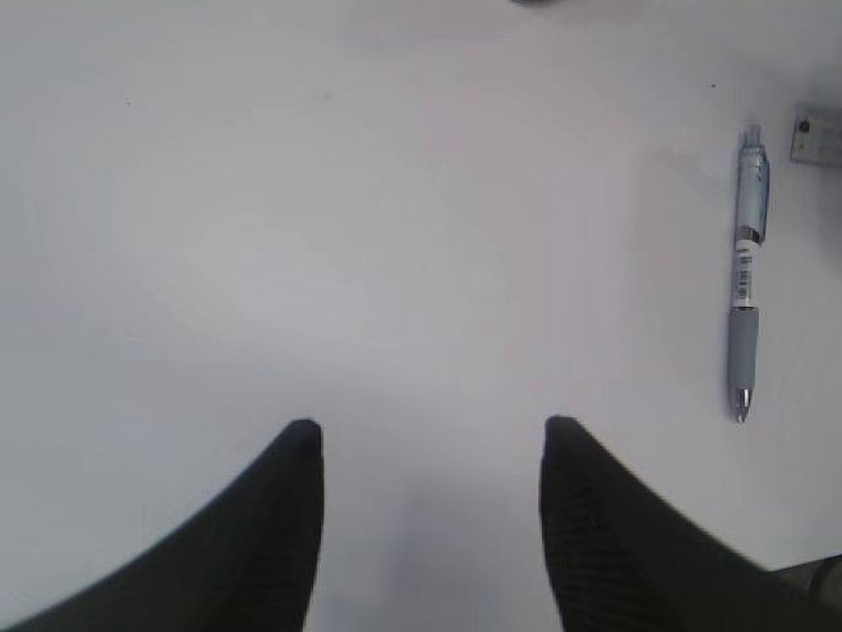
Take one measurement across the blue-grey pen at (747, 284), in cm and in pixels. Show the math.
Physical span ≈ 14.8 cm
Opposite edges: (739, 421), (757, 126)
Apparent span = √((757 − 739)² + (421 − 126)²) = 296 px
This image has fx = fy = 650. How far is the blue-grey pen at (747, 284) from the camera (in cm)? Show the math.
Distance = focal length × physical span / apparent span = 650 × 14.8 / 296 = 32.5 cm
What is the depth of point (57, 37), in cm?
30.2
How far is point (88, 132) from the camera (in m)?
0.299
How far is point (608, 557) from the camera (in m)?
0.084
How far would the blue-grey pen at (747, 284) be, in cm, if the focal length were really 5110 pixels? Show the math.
Distance = focal length × physical span / apparent span = 5110 × 14.8 / 296 = 255.5 cm
